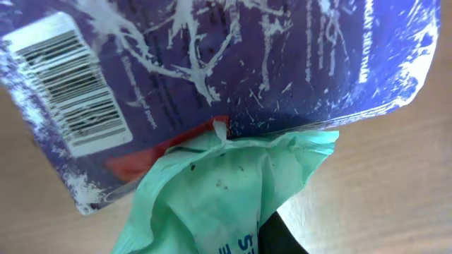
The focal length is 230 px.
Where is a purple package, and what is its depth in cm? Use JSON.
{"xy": [233, 63], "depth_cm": 7.2}
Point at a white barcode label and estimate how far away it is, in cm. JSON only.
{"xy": [70, 84], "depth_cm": 7.0}
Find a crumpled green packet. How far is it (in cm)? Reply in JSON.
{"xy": [219, 190], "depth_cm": 7.0}
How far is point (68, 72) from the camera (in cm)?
6.8
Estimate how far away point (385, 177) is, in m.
0.139
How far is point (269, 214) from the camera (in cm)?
7.4
